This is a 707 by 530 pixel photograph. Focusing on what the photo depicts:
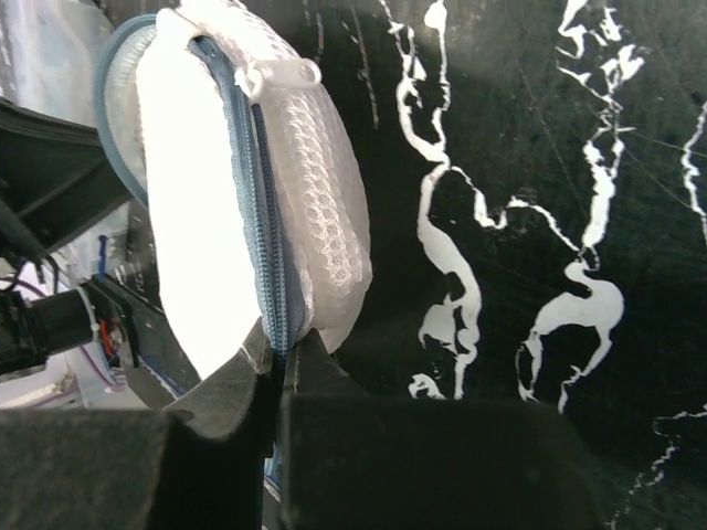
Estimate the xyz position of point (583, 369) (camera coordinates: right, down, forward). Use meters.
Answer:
(0.063, 0.029, 0.137)

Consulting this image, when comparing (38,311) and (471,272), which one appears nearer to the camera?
(471,272)

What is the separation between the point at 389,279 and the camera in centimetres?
18.1

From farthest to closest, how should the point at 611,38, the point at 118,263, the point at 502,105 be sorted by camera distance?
the point at 118,263, the point at 502,105, the point at 611,38

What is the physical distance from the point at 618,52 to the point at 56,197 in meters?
0.231

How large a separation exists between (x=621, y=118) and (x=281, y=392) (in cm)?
10.0

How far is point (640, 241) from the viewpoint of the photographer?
0.119 m

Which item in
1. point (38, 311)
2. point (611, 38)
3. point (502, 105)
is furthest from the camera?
point (38, 311)

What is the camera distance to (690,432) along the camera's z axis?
0.123m

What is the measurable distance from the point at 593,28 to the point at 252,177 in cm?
8.7

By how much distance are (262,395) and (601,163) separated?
9.7cm

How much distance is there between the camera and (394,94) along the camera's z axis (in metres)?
0.158

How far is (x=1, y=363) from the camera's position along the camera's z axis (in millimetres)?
410

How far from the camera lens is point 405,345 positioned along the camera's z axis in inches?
7.27

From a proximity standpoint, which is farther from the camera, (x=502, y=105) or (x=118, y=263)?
(x=118, y=263)

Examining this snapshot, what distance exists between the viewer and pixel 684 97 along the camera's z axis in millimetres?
107

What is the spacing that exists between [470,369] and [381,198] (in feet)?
0.219

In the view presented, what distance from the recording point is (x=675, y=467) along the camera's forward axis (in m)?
0.127

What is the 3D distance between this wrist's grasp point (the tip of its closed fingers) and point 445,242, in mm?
58

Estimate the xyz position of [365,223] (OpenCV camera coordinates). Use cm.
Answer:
(0.3, -1.2, 14.2)

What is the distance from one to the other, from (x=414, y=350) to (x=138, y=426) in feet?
0.509

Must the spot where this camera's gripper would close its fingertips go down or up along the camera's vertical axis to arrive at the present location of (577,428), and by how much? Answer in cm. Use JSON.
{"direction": "down", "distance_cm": 2.8}

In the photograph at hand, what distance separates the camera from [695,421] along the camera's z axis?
12.1 cm

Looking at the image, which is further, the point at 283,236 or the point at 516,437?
the point at 283,236

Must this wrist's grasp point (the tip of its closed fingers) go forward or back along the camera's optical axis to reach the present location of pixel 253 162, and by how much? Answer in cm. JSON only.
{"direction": "back", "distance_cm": 2.9}

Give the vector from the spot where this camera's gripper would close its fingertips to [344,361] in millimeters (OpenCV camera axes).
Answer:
(17, 24, 67)

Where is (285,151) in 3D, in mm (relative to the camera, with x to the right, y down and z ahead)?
(-18, -30, 127)
